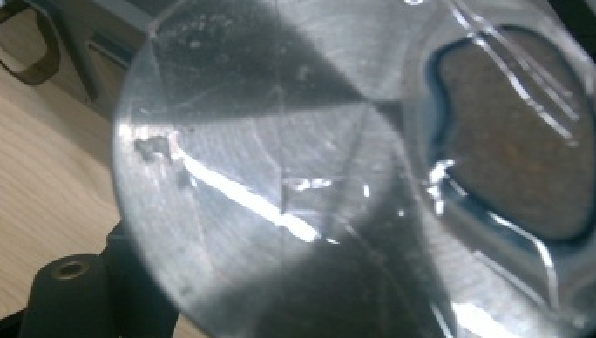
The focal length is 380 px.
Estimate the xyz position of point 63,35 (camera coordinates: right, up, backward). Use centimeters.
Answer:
(-12.7, 7.2, -19.7)

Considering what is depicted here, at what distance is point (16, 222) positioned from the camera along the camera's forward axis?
0.837 feet

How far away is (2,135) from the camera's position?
0.278m

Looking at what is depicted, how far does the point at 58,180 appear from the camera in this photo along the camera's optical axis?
0.271 meters

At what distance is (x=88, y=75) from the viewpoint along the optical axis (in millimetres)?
224

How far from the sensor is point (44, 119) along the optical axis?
0.945ft

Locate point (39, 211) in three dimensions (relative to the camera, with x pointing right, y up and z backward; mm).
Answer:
(-185, -31, -260)

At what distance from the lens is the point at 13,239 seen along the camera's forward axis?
0.250 m

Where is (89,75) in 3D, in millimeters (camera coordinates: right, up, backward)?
(-126, 56, -221)

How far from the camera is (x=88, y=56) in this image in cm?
20.6

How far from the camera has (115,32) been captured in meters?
0.171

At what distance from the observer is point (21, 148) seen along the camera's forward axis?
276 mm

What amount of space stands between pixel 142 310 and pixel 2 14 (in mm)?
221
